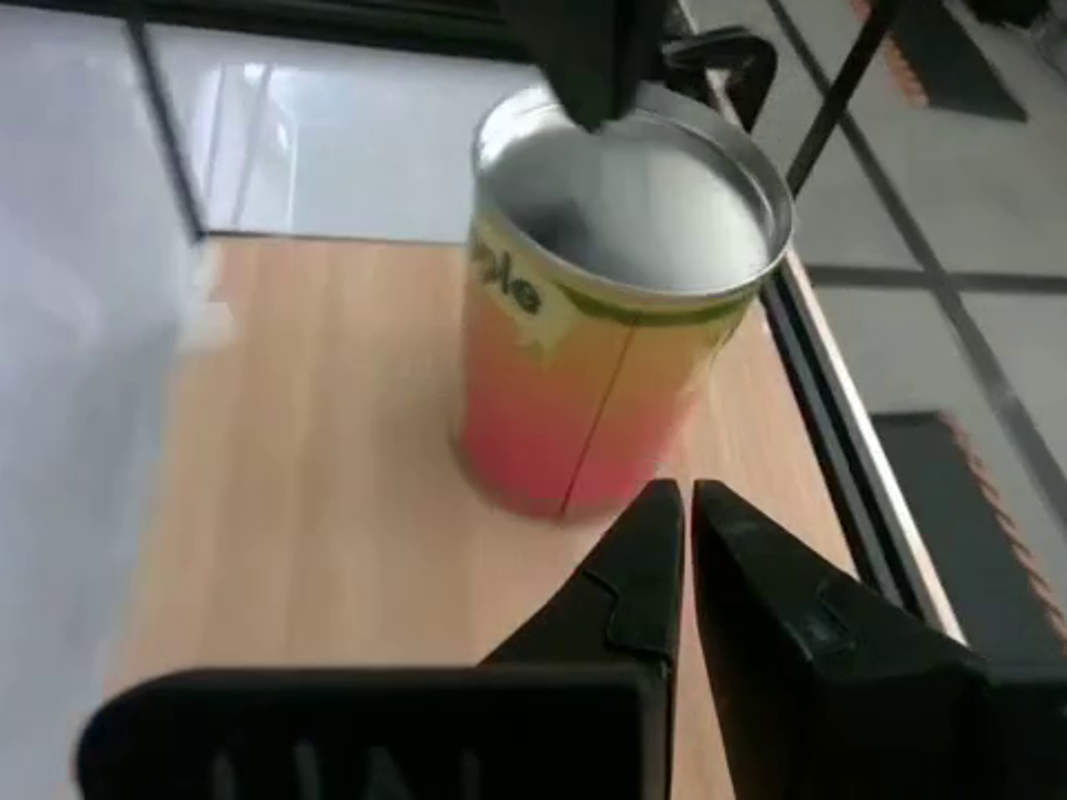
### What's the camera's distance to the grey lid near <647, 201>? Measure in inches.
I'd estimate 5.9 in.

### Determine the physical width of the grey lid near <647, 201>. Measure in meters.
Around 0.066 m, I'd say.

